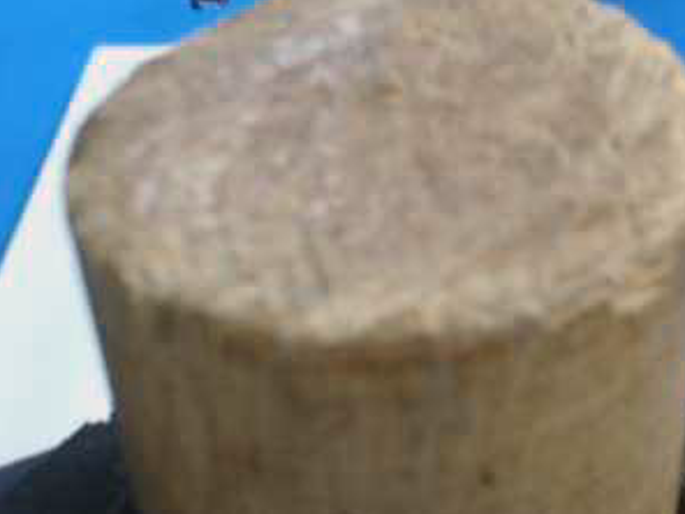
Find the distance between the point at (63,385) and the camera. Use m. Answer: 0.485 m.
How far does the camera sit from the point at (98,380) in m? Answer: 0.484 m.
So which is further, the point at (12,316) or the point at (607,445)? Answer: The point at (12,316).
Say whether the point at (12,197) is located less than 0.3 m from the camera that shot this. Answer: No.
What distance separates the point at (207,417) from the camera in m? Answer: 0.088 m.
